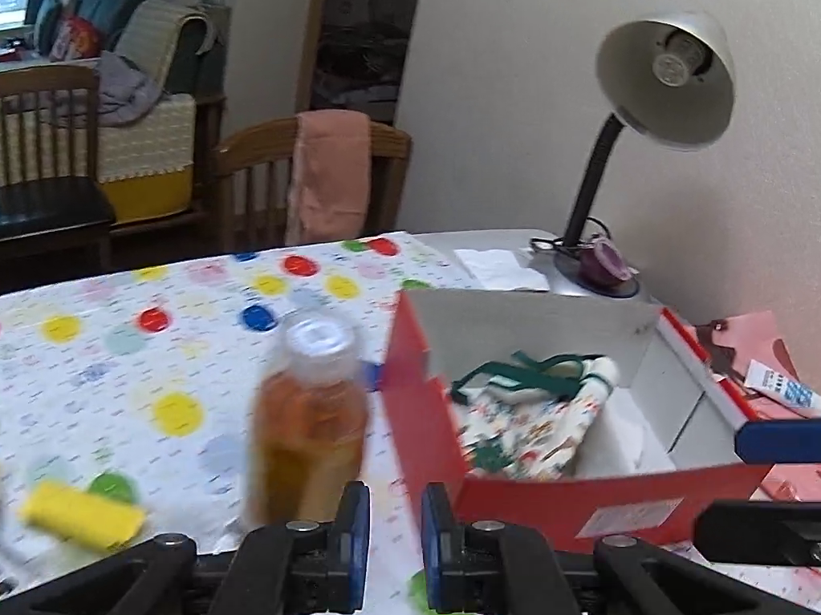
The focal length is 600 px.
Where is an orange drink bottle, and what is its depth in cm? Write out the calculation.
Location: (311, 427)
Edges: (250, 414), (367, 421)
Apparent span = √((367 - 250)² + (421 - 414)²) = 117 px
True span ≈ 6.0 cm
Depth = focal length · true span / apparent span = 600 · 6.0 / 117 = 30.8 cm
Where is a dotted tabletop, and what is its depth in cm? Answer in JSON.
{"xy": [95, 341], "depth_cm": 52.8}
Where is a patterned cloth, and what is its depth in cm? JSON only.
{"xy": [522, 421], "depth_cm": 47.8}
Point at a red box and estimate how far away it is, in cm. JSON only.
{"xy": [534, 507], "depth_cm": 35.5}
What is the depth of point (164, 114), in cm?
173.6
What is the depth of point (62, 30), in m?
2.748
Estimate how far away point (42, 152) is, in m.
1.520
